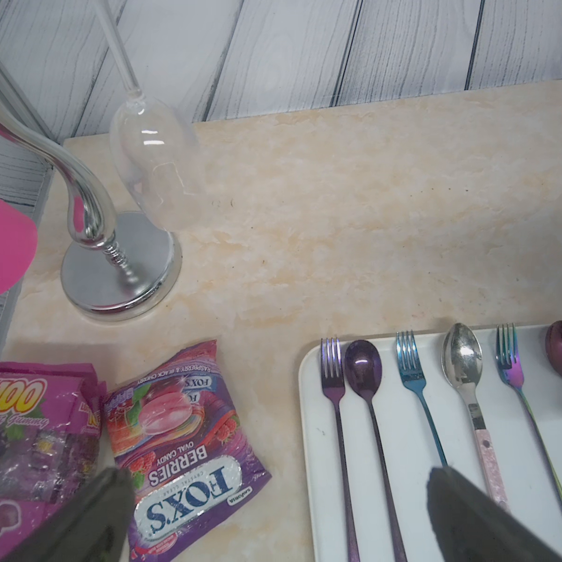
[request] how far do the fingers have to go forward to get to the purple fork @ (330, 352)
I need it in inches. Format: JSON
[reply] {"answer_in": 8.1}
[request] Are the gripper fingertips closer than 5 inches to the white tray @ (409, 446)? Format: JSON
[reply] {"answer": false}
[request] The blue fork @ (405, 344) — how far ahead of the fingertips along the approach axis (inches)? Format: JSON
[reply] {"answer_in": 8.3}
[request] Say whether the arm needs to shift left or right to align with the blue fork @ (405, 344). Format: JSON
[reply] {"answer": "right"}
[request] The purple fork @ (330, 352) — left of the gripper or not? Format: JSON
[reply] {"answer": false}
